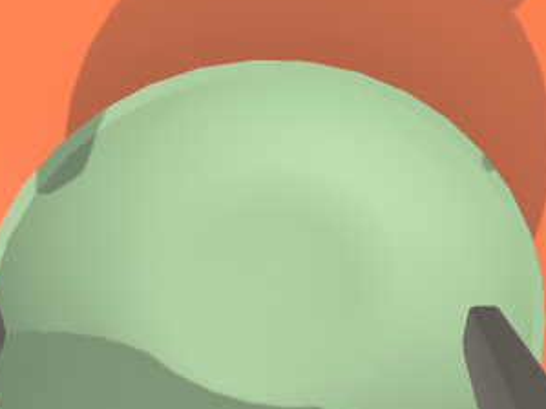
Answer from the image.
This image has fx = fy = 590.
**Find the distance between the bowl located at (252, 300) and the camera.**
16.5 centimetres

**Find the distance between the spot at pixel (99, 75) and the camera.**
15.3 centimetres

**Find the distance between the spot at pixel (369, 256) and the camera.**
16.5 centimetres

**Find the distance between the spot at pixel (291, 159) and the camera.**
15.5 centimetres

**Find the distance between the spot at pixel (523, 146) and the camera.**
16.6 centimetres

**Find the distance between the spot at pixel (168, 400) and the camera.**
16.8 centimetres

